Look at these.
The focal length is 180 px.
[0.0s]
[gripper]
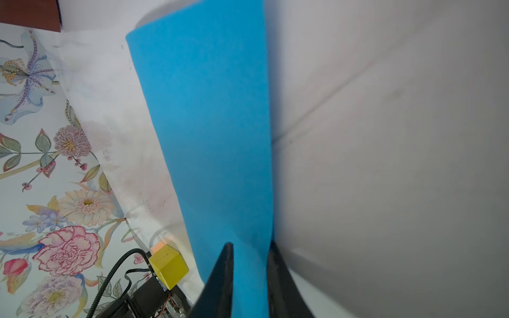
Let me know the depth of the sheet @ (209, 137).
Approximately 3 inches
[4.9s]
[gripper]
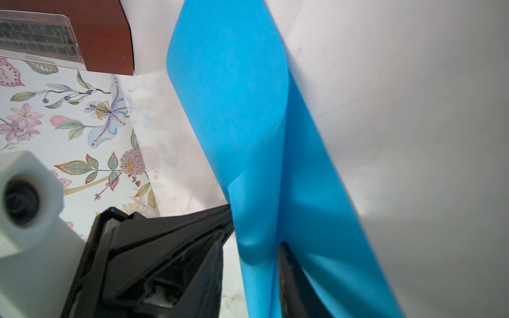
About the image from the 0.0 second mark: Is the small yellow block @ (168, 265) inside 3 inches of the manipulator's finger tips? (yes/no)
No
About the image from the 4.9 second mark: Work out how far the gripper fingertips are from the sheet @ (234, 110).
Approximately 3 inches
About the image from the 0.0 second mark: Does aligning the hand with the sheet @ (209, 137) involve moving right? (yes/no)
No
